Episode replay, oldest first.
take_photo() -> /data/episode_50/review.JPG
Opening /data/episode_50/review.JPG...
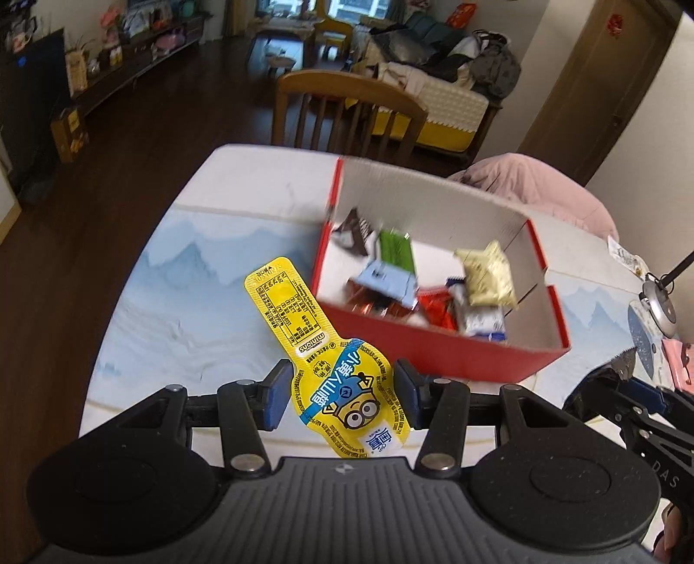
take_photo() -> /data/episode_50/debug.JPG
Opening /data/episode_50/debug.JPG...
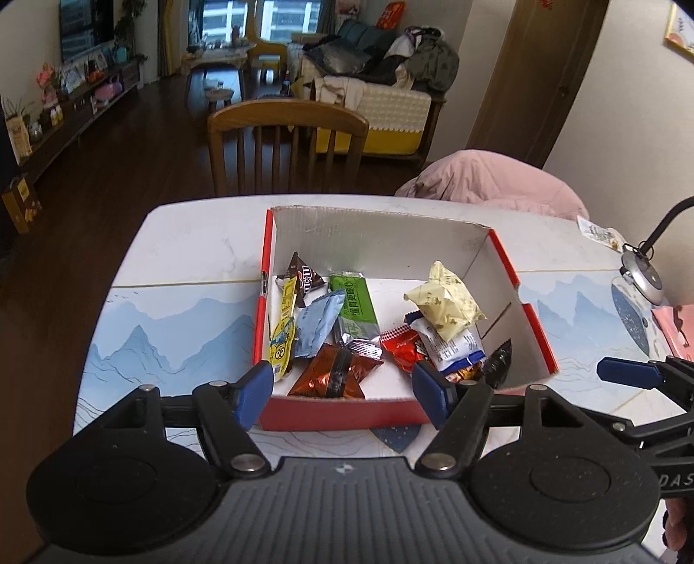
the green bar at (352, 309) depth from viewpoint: 0.4 m.
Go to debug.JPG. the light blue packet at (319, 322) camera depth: 0.3 m.
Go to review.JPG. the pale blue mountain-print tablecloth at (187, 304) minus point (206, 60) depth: -2.3 m.
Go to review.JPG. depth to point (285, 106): 0.8 m.
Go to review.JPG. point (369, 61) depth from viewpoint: 2.0 m.
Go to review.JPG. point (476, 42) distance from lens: 1.5 m.
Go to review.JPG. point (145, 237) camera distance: 1.3 m.
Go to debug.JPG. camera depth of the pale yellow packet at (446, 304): 0.3 m.
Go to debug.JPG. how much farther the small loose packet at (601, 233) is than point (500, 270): 0.3 m.
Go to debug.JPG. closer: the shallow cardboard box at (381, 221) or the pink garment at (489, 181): The shallow cardboard box.
